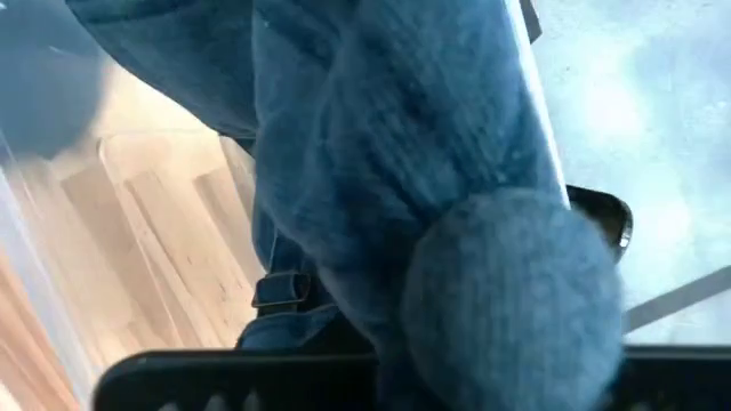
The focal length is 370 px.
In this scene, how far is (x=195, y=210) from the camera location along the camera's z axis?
277 millimetres

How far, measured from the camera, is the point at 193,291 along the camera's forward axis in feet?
0.942

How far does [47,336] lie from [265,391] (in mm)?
371

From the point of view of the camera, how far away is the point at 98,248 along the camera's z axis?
11.11 inches

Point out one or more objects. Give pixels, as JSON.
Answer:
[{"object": "pom-pom", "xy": [514, 298]}]

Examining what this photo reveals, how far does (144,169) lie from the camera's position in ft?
0.894

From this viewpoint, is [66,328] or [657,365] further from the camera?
[66,328]

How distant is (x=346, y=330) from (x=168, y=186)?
0.260m

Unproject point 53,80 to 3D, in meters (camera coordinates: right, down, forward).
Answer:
(-0.230, -0.091, 0.263)

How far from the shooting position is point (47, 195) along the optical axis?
27.6 centimetres

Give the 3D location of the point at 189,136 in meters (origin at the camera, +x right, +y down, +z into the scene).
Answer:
(-0.134, -0.051, 0.268)

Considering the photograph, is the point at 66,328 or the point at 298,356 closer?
the point at 298,356

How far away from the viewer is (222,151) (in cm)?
27.0

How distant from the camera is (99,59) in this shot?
0.260m

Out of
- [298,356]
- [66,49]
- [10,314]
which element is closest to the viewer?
[298,356]

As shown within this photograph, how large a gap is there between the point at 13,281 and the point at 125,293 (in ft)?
0.288

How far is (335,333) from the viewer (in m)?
0.062

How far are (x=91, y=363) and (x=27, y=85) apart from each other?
219mm
